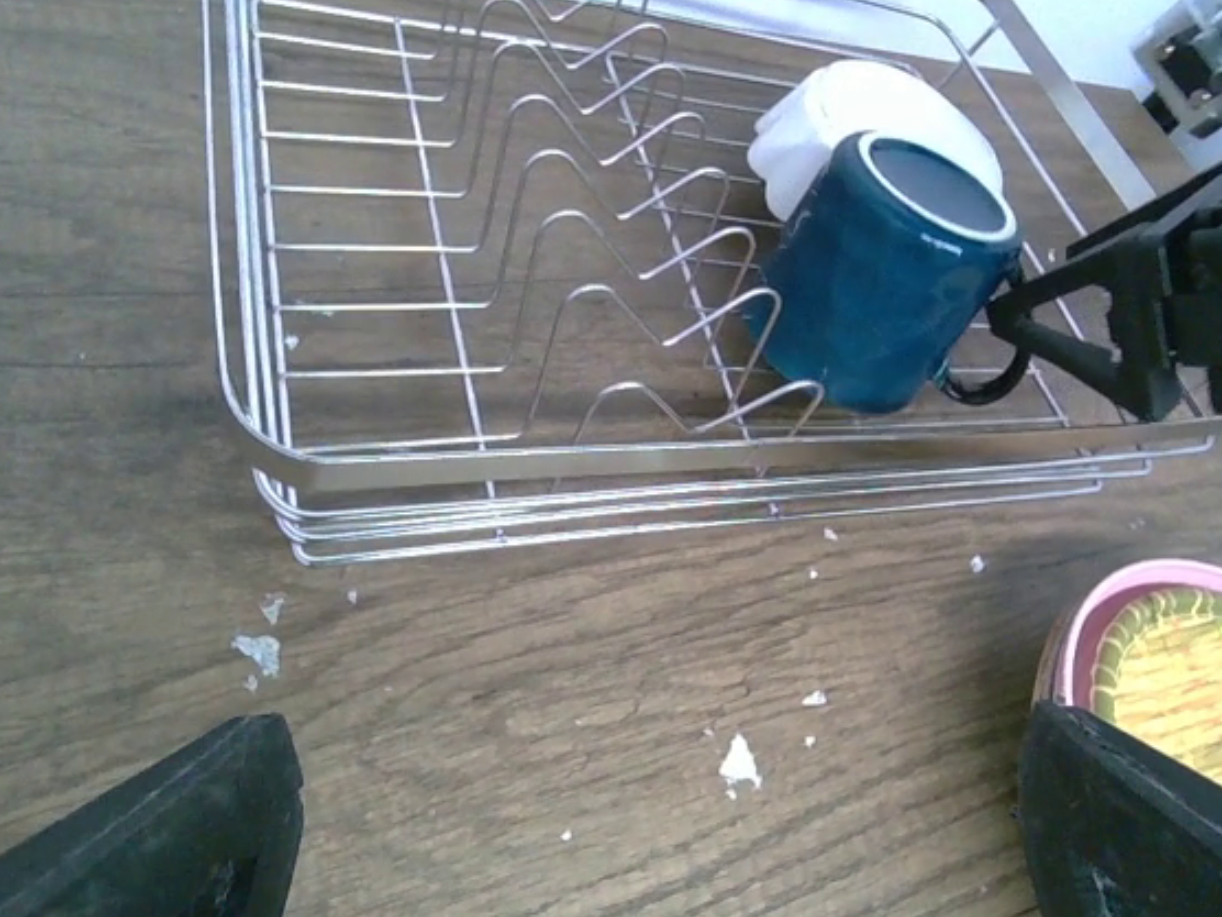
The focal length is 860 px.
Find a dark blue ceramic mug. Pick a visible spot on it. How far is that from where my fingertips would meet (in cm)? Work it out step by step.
Where the fingertips would meet: pixel (658, 763), depth: about 9.5 cm
Dark blue ceramic mug: pixel (895, 249), depth: about 31.5 cm
Forward = object depth - fingertip depth = 31.5 - 9.5 = 22.0 cm
Right of the fingertips: about 8.8 cm
Down from the fingertips: about -10.8 cm
Distance = sqrt(forward^2 + right^2 + down^2) = sqrt(22.0^2 + 8.8^2 + (-10.8)^2) = 26.0 cm
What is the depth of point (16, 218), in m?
0.312
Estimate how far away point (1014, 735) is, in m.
0.353
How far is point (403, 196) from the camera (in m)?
0.385
